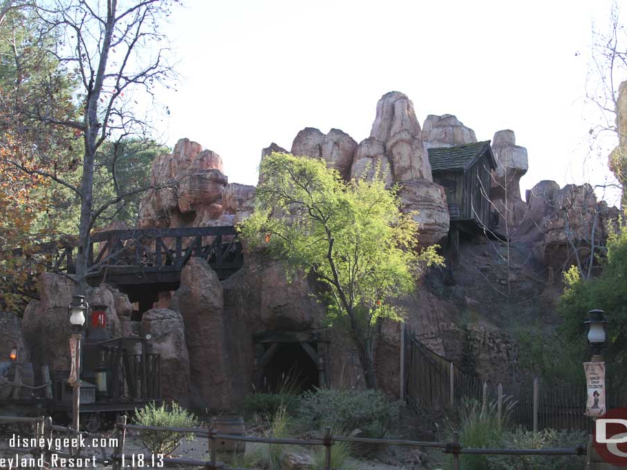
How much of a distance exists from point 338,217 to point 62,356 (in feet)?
25.2

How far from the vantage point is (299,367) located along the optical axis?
2705 cm

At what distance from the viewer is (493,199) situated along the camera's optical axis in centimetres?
3853

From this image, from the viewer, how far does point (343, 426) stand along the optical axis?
17.1m

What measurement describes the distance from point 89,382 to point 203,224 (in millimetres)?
17901

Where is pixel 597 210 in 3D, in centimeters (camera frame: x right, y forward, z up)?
(1046, 2976, 89)

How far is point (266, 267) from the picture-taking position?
79.3 feet

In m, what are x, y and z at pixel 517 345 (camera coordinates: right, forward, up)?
(6.77, 26.70, -3.67)

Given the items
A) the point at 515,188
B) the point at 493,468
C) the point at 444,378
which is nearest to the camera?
the point at 493,468

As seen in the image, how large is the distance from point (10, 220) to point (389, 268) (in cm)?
977

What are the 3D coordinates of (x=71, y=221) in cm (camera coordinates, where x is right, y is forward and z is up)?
(-1023, 3396, 55)

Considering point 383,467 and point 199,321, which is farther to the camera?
point 199,321

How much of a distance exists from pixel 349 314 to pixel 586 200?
14.3m

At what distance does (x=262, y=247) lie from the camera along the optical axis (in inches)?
940

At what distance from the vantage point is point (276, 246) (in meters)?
21.8

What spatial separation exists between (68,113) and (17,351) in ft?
25.2

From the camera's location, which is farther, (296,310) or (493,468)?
(296,310)

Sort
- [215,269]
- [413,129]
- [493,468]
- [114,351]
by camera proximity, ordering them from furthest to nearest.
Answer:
[413,129], [215,269], [114,351], [493,468]

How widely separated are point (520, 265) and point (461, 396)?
13962 mm

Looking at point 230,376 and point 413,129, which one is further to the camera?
point 413,129

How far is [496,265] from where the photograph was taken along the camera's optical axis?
3372 centimetres

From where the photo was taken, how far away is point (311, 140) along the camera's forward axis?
30375mm

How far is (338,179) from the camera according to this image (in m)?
29.0
